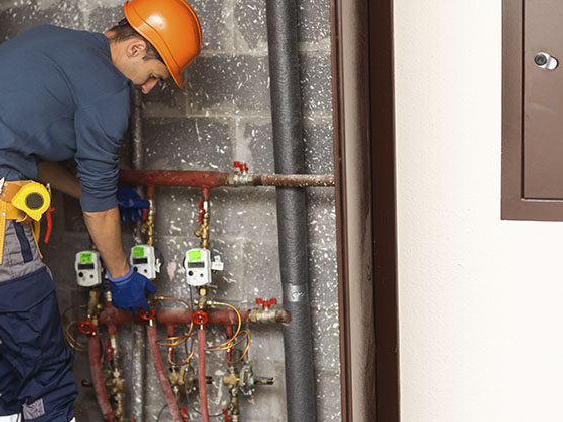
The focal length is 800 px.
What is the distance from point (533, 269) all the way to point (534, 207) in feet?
0.51

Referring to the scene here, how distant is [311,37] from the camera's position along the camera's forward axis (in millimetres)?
2156

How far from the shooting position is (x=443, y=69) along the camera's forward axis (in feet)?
6.62

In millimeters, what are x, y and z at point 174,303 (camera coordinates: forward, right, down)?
(2412, -325, 282)

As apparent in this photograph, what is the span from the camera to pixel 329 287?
2275mm

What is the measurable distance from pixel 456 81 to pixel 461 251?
43cm

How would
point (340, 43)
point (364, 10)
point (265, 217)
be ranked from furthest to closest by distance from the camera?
point (265, 217), point (364, 10), point (340, 43)

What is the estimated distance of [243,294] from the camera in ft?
7.69

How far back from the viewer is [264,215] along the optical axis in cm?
230

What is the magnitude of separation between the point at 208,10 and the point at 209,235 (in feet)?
2.11

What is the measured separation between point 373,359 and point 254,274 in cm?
43

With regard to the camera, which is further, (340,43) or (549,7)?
(549,7)

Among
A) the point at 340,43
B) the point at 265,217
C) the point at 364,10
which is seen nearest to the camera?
the point at 340,43

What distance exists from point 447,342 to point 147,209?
91cm

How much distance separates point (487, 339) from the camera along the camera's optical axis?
2.11m

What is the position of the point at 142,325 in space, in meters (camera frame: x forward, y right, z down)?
(2.40, -0.42, 0.35)

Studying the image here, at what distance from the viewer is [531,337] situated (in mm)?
2071

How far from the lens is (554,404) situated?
209 centimetres

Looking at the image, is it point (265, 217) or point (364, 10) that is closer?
point (364, 10)

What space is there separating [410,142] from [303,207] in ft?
1.12

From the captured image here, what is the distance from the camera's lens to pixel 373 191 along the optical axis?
81.4 inches

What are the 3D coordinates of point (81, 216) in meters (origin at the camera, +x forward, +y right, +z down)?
(2.42, -0.61, 0.02)
